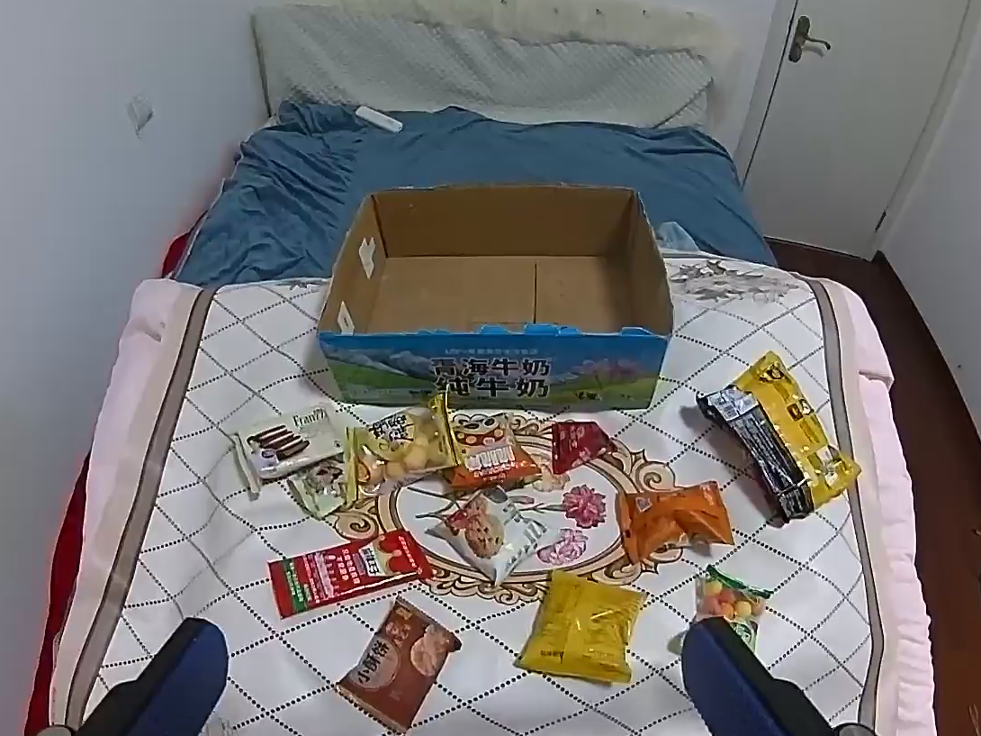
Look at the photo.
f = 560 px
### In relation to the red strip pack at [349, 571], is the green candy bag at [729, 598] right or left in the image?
right

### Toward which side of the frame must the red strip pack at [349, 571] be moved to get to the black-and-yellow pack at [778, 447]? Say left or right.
right

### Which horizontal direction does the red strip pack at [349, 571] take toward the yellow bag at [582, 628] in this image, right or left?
right

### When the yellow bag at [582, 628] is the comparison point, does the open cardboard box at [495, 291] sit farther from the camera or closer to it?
farther

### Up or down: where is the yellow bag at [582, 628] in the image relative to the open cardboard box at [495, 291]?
down

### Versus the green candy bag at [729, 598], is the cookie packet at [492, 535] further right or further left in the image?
left

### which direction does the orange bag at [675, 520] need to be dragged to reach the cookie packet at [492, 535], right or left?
left

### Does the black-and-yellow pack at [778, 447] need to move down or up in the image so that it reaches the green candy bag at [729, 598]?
down

